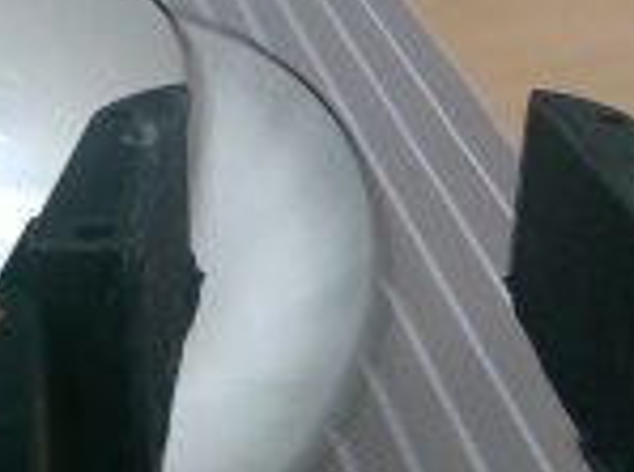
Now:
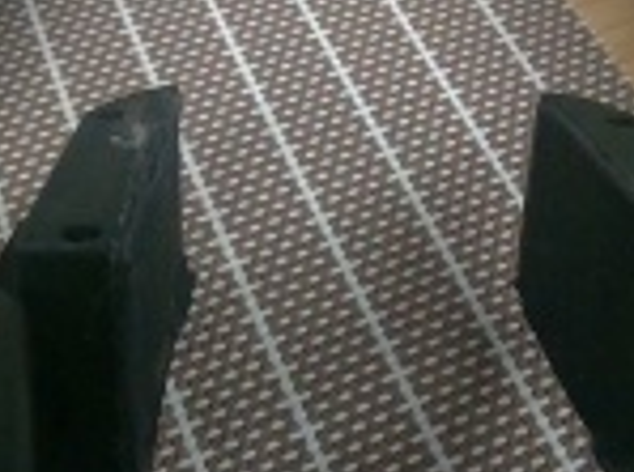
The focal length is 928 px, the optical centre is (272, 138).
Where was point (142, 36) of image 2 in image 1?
[405, 438]
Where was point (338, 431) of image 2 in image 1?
out of view
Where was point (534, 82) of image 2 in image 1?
out of view
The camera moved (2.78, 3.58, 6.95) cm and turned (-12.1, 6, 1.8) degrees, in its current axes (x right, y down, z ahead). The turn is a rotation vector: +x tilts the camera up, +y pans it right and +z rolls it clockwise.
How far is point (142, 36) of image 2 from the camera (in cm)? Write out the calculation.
In image 1: (405, 438)
Lens distortion: small
With the camera's turn undone = (405, 438) rotated by (12.1, -6, -1.8) degrees = (309, 228)
Disparity in y = 228 - 36 = 192 px
Pixels from centre = 228 - 138 = 90 px
Depth = (focal length * move down - pixels from centre * move ahead) / disparity = (928 * 3.58 - 90 * 6.95) / 192 = (3322.24 - 625.5) / 192 = 2696.74 / 192 = 14.0 cm
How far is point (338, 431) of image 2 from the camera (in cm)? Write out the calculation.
In image 1: out of view, so can't triangulate
Depth ~ 10.6 cm
